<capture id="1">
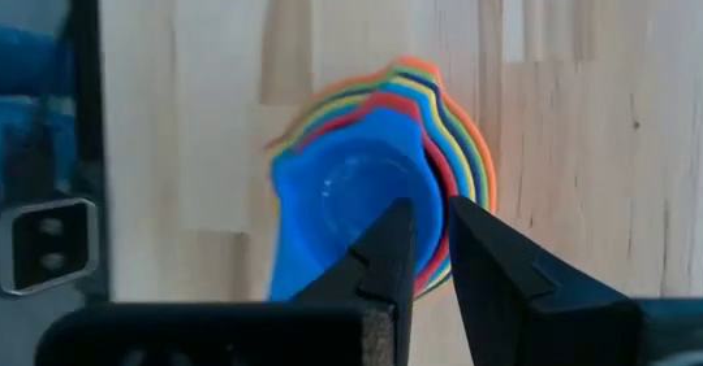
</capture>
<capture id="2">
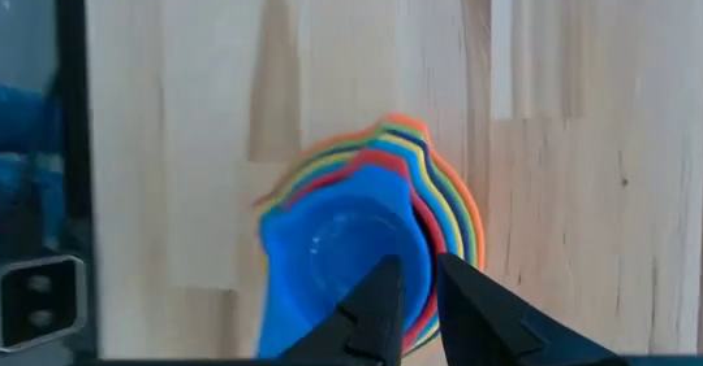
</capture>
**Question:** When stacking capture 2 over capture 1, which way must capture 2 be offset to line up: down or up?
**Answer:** up

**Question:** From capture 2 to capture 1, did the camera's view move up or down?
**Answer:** down

